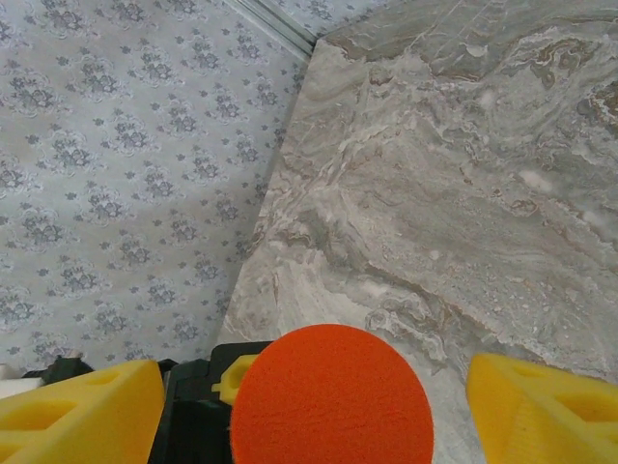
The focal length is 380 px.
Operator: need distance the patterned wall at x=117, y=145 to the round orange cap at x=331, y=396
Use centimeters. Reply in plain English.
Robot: The distance from the patterned wall at x=117, y=145 to the round orange cap at x=331, y=396 is 59.3 centimeters.
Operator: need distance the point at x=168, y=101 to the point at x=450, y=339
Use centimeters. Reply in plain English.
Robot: The distance from the point at x=168, y=101 to the point at x=450, y=339 is 54.4 centimeters.
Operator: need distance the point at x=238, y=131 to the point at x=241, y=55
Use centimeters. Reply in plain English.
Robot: The distance from the point at x=238, y=131 to the point at x=241, y=55 is 13.5 centimeters.
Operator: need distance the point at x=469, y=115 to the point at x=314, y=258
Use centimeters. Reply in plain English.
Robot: The distance from the point at x=469, y=115 to the point at x=314, y=258 is 26.2 centimeters.
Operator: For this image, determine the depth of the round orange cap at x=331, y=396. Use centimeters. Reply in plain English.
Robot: The camera's distance to the round orange cap at x=331, y=396 comes out to 9.5 centimeters.
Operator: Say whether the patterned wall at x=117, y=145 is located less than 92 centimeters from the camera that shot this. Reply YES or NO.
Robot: YES
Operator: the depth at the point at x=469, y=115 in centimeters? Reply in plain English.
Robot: The distance between the lens and the point at x=469, y=115 is 40.4 centimeters.
